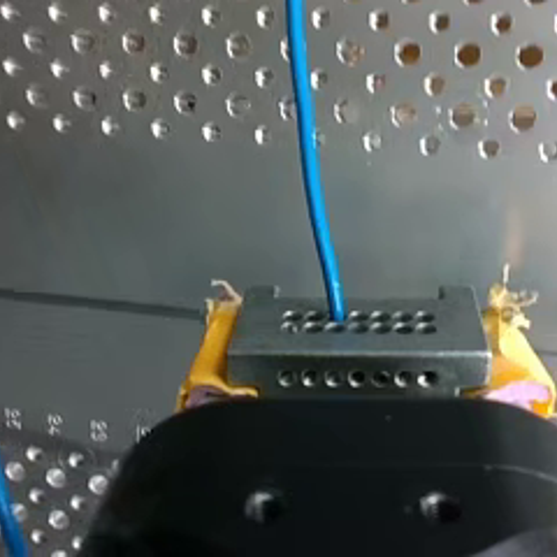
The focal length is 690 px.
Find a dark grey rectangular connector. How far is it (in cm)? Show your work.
Position in the image: (407, 346)
Edges: (233, 342), (486, 342)
Span in pixels = 486 - 233 = 253 px
True span: about 4.1 cm
Depth = focal length * true span / span in pixels = 690 * 4.1 / 253 = 11.2 cm
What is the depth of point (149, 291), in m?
0.275
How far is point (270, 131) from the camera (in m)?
0.251
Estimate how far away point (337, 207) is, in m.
0.253
